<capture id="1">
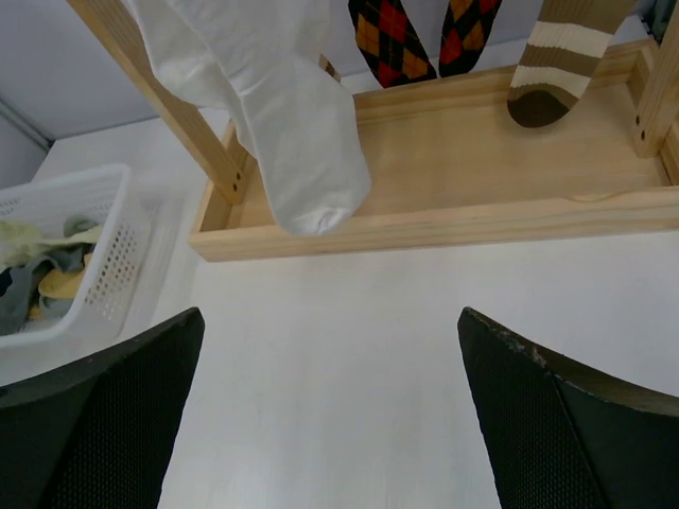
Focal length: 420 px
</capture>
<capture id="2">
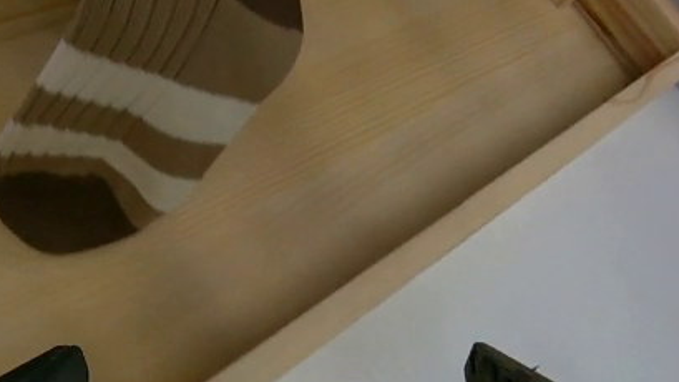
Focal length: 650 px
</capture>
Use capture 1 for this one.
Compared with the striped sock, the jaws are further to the left in the image.
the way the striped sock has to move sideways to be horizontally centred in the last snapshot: right.
